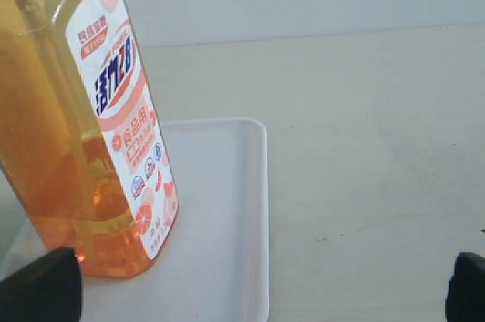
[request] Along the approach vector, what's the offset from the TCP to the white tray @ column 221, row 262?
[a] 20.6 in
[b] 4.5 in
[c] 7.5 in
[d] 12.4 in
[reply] c
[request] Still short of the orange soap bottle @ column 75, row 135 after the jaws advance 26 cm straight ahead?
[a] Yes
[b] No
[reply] b
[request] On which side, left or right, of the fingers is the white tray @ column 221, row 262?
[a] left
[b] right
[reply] a
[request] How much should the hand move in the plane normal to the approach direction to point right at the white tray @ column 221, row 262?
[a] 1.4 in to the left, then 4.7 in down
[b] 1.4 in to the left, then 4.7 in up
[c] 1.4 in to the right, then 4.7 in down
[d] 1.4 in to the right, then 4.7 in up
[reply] a
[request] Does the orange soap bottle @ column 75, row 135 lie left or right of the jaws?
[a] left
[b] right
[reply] a
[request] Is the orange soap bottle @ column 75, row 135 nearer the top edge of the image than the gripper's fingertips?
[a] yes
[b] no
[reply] a
